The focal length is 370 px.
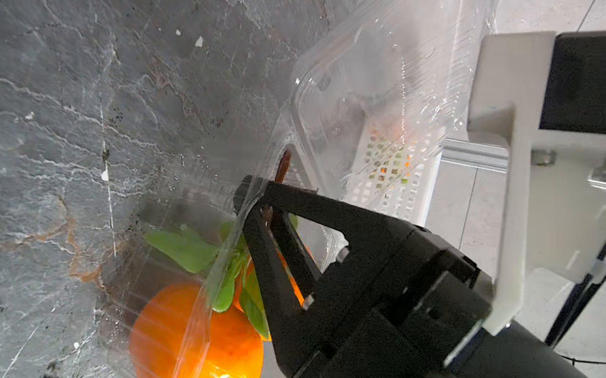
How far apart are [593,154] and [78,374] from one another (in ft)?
0.678

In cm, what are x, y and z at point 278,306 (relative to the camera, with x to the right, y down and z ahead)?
(-1.0, 4.1, 14.0)

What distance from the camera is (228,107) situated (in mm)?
213

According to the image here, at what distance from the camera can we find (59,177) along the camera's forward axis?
0.119 meters

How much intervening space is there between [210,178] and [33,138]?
0.108 meters

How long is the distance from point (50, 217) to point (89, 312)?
0.047 m

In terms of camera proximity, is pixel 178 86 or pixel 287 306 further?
pixel 178 86

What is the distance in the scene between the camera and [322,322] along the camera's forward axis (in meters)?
0.135

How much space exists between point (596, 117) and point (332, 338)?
106 mm

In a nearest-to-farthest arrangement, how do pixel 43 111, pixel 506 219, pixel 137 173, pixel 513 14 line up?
pixel 43 111
pixel 506 219
pixel 137 173
pixel 513 14

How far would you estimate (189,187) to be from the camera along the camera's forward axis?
192 millimetres

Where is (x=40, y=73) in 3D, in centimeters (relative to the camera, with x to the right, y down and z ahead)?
(-8.3, -3.4, 10.5)

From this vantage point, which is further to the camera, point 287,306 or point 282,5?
point 282,5

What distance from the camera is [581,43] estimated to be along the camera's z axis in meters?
0.132

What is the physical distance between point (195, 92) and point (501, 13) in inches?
18.57

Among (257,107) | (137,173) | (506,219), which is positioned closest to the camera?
(506,219)

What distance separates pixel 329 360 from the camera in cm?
12.8

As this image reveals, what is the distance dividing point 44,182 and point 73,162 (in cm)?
1.2

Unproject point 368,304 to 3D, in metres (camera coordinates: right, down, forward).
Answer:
(0.021, 0.037, 0.132)

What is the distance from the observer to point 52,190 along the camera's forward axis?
0.384ft

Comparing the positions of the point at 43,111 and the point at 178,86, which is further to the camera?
the point at 178,86

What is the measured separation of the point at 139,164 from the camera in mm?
154

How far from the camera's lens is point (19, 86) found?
0.100m
